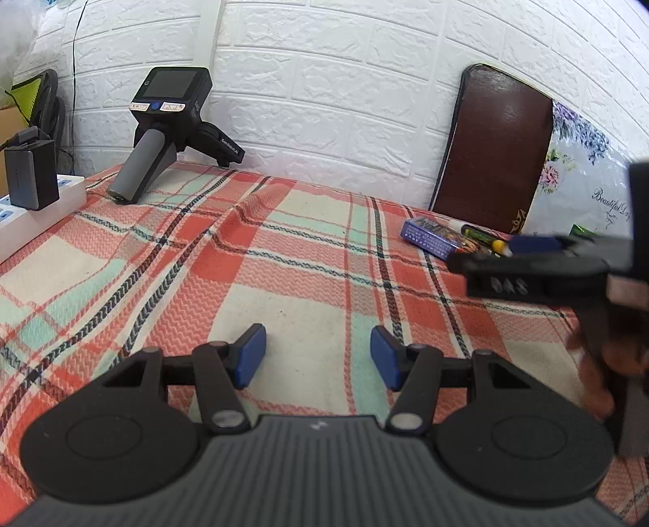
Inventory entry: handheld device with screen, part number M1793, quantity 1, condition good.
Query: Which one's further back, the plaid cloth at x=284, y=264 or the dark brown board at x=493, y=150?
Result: the dark brown board
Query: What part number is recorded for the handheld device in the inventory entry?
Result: The recorded part number is M1793.
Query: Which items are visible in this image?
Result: A handheld device with a screen, a dark brown board, a floral packet, a small box, markers, a black adapter, a plaid cloth and black grippers are visible.
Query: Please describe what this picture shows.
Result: The picture shows a surface covered with a plaid cloth against a white brick-patterned wall, with several objects near the wall and black gripper jaws in the foreground.
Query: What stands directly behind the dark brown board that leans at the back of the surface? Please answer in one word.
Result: Wall
